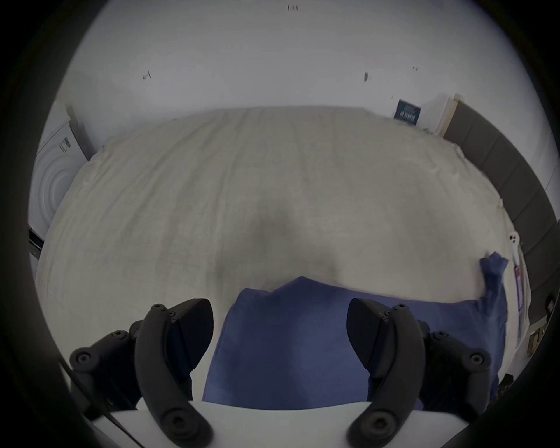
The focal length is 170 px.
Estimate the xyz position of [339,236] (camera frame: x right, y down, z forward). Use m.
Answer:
(0.076, 0.016, 0.203)

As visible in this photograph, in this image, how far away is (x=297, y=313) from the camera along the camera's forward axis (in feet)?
0.484

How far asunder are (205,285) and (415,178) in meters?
0.451

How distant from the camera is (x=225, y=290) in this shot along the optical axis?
0.163 m

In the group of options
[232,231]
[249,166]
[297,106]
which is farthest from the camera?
[297,106]

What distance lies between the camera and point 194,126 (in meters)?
0.428

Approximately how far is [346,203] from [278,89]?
2.035ft

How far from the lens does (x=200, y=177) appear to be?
265mm

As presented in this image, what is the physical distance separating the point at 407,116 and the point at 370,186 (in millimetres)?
806

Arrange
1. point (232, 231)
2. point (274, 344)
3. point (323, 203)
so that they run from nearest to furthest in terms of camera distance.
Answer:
point (274, 344) → point (232, 231) → point (323, 203)

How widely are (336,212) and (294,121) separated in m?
0.347

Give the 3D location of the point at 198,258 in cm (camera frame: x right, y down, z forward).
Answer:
(-9.9, 4.1, 18.1)

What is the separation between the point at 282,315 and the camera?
146mm

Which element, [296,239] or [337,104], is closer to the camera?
[296,239]

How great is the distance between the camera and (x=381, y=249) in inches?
7.58

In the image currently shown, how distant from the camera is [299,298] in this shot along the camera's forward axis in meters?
0.156

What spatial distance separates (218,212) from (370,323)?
213mm

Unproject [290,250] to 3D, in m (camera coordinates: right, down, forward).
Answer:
(0.012, 0.031, 0.191)

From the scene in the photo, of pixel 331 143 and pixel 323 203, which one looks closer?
pixel 323 203

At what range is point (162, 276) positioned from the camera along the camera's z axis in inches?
6.50

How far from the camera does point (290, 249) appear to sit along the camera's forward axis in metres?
0.192

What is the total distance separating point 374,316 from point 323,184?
22.2 centimetres

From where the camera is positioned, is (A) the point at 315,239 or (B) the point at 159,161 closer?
(A) the point at 315,239
